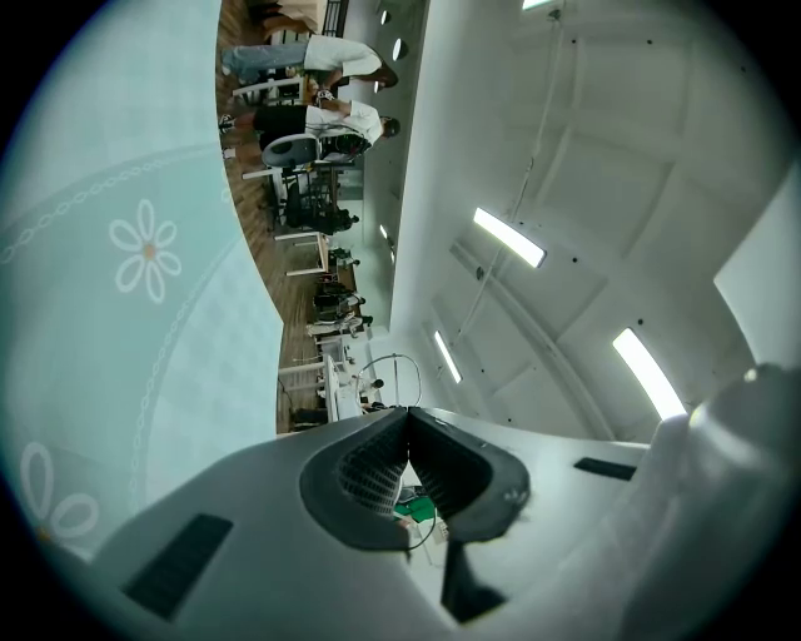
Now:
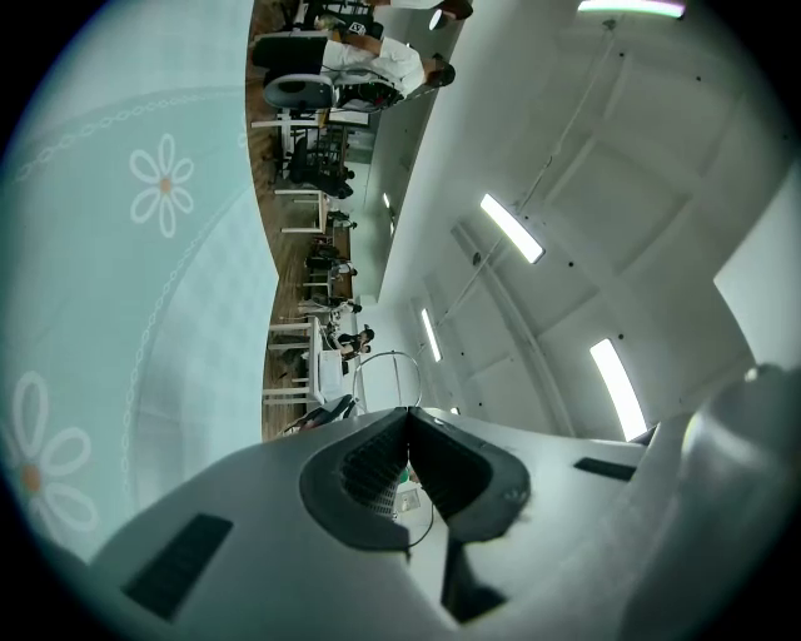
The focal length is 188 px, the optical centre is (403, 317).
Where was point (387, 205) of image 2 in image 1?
[385, 236]
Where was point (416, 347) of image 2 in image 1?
[434, 371]
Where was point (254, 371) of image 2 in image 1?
[266, 421]
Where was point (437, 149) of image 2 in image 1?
[422, 174]
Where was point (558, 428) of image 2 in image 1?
[594, 431]
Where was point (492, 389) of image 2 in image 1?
[519, 403]
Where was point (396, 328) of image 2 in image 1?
[411, 355]
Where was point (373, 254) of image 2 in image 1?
[379, 286]
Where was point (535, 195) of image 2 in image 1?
[524, 200]
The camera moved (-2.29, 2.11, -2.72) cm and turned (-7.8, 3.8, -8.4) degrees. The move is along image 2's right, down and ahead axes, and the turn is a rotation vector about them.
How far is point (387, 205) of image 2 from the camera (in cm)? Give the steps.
Match in image 1: (385, 236)
Lens distortion: too large to triangulate
Estimated depth ≈ 546.5 cm
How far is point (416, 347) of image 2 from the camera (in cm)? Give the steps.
Match in image 1: (434, 371)
Lens distortion: small
Without the rotation = (434, 371) rotated by (7.8, -3.8, 8.4) degrees = (415, 347)
Disparity in x = 415 - 416 = -1 px, too small to triangulate
Estimated depth ≈ 534.7 cm
